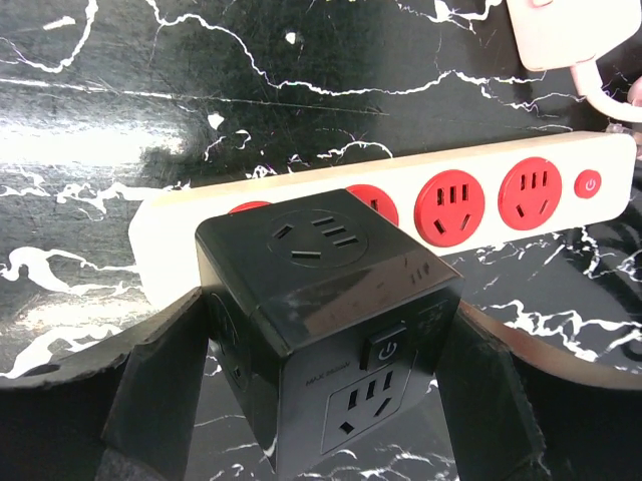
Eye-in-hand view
Question: If a cursor moved straight across the picture from right to left, would it pass the white power strip before the plug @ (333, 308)?
Answer: no

Question: Sweeping a vertical line from the image's left edge toward its right, would it reach the plug before the white power strip?
Answer: no

Question: If the plug were put where the white power strip is and the white power strip where the plug is, would the white power strip be moving toward the camera?
Answer: yes

